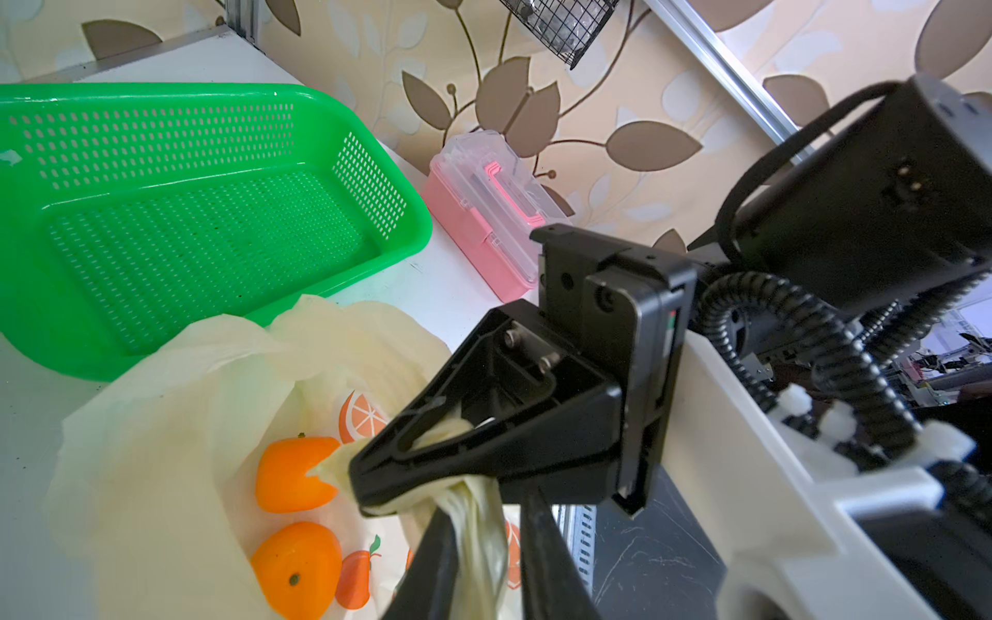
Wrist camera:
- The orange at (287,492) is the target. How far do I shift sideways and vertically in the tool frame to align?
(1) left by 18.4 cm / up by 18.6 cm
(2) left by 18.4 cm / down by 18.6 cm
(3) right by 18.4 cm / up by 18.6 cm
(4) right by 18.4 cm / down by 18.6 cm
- (2)
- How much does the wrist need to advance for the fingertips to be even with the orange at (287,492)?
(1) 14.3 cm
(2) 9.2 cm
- (1)
